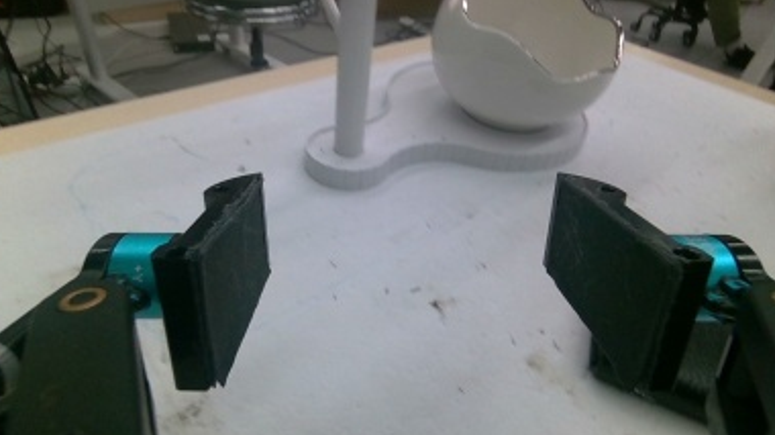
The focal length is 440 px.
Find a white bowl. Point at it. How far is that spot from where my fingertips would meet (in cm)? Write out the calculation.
Where the fingertips would meet: at (410, 225), depth ≈ 11.2 cm
White bowl: at (502, 66), depth ≈ 28.1 cm
Ahead = object depth − fingertip depth = 28.1 − 11.2 = 16.9 cm
Right of the fingertips ≈ 7.6 cm
Down from the fingertips ≈ -9.1 cm
Distance = √(ahead² + right² + down²) = √(16.9² + 7.6² + (-9.1)²) = 20.6 cm
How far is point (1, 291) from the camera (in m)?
0.198
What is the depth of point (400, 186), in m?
0.290
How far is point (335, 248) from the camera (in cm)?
24.0
